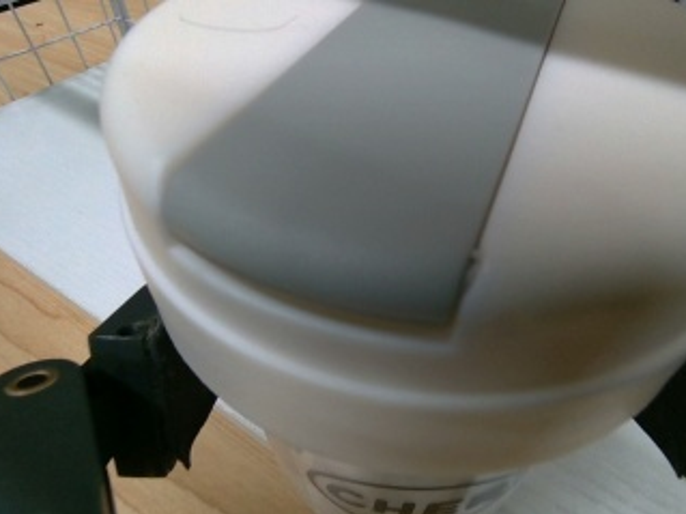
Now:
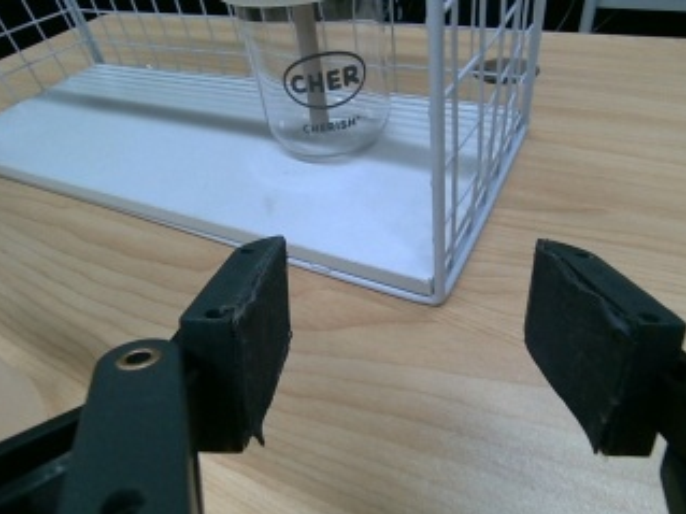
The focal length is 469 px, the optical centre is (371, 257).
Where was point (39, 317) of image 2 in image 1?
out of view
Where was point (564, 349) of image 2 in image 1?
on the gripper
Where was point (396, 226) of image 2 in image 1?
out of view
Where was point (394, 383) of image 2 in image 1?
out of view
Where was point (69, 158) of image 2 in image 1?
[73, 232]
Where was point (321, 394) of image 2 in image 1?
out of view
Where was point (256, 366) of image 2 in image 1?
on the gripper
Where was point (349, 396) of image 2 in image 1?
out of view
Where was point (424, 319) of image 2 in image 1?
out of view
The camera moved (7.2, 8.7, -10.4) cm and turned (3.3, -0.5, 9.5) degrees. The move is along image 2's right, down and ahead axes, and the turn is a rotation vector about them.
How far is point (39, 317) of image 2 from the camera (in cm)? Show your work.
Match in image 1: out of view, so can't triangulate
Depth ≈ 22.5 cm
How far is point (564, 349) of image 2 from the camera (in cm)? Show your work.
Match in image 1: it moves with the camera, so can't triangulate
Depth ≈ 8.8 cm
